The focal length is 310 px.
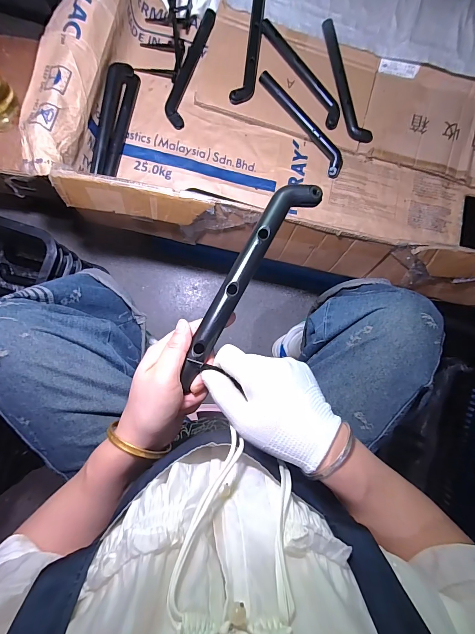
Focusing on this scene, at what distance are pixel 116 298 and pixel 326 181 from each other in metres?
0.491

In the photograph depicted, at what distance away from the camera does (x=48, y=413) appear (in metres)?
0.398

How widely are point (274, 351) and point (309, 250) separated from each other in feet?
1.062

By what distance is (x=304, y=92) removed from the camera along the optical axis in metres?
0.639

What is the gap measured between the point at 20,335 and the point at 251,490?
325mm

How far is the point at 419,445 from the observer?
834 millimetres

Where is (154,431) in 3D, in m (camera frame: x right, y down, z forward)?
(-0.072, 0.098, 0.270)

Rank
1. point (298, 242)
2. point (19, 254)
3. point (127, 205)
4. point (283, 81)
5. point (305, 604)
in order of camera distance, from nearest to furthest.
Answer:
point (305, 604), point (127, 205), point (298, 242), point (283, 81), point (19, 254)

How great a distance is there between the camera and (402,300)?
0.428m

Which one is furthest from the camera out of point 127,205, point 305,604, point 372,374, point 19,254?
point 19,254

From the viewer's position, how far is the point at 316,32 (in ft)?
2.083

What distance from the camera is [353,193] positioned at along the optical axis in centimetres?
66.1

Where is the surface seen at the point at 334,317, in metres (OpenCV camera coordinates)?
(0.151, 0.001, 0.492)

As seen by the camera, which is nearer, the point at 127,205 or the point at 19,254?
the point at 127,205

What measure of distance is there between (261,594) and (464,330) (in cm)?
85.0

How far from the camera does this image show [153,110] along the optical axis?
0.624 metres

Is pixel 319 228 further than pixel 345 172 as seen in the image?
No

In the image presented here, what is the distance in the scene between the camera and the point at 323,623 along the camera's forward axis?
0.181 m

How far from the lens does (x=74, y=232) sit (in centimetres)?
82.8

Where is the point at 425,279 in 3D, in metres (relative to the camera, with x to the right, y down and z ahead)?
(0.360, -0.072, 0.601)

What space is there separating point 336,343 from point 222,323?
24.3 cm

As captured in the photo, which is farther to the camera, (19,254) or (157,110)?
(19,254)
